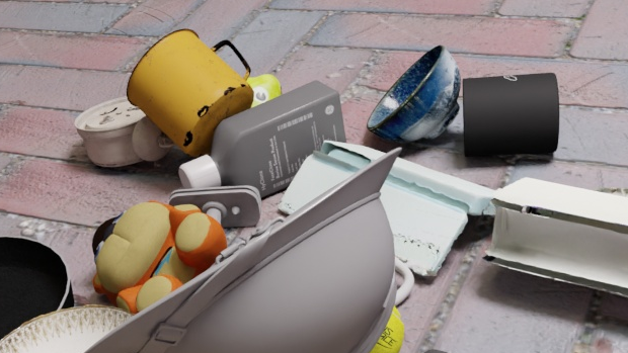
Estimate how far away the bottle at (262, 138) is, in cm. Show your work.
Opposite edges: (182, 186), (342, 115)
Physical span ≈ 17.9 cm
Apparent span = √((342 - 182)² + (186 - 115)²) = 175 px
Focal length ≈ 930 px
Depth = focal length × physical span / apparent span = 930 × 17.9 / 175 = 95.1 cm
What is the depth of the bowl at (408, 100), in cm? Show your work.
Opposite edges: (449, 51), (373, 133)
Physical span ≈ 11.7 cm
Apparent span = √((449 - 373)² + (133 - 51)²) = 112 px
Depth = focal length × physical span / apparent span = 930 × 11.7 / 112 = 97.2 cm
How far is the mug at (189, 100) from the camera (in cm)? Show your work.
Opposite edges: (160, 38), (241, 112)
Physical span ≈ 11.3 cm
Apparent span = √((241 - 160)² + (112 - 38)²) = 110 px
Depth = focal length × physical span / apparent span = 930 × 11.3 / 110 = 95.5 cm
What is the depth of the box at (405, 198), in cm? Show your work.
Opposite edges: (303, 161), (460, 234)
Physical span ≈ 16.3 cm
Apparent span = √((460 - 303)² + (234 - 161)²) = 173 px
Depth = focal length × physical span / apparent span = 930 × 16.3 / 173 = 87.6 cm
